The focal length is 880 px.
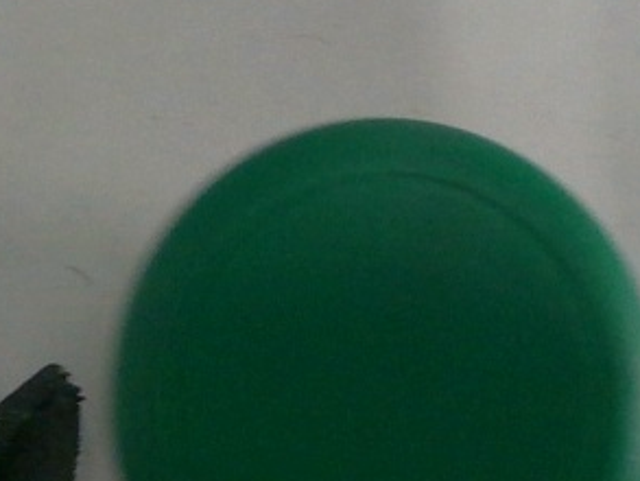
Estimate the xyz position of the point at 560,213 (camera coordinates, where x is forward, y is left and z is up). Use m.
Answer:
(0.074, -0.020, 0.002)

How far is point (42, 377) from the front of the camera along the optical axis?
9.6 cm

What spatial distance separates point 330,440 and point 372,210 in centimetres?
1.9

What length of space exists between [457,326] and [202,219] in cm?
2.4

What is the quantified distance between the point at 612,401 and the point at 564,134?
0.072 metres

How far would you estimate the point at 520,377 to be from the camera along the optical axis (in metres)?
0.073

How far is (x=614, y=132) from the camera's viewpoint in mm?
137

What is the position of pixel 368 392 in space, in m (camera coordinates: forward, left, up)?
(0.073, -0.004, -0.013)

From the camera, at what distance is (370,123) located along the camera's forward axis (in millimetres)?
77

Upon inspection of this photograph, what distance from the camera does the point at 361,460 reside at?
0.073 m

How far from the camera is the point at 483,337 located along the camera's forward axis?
73 mm

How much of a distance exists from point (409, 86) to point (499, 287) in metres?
0.071

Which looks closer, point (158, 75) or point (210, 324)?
point (210, 324)

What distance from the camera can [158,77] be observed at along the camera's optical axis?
0.456ft

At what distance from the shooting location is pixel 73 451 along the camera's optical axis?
97 millimetres

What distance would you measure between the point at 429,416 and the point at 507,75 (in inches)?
3.16

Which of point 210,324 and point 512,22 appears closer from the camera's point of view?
point 210,324

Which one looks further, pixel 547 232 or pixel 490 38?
pixel 490 38

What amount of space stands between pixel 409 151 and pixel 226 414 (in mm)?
27

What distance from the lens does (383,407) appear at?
7.3 cm

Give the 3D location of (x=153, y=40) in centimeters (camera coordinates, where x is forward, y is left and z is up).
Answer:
(14.0, 2.7, 3.2)
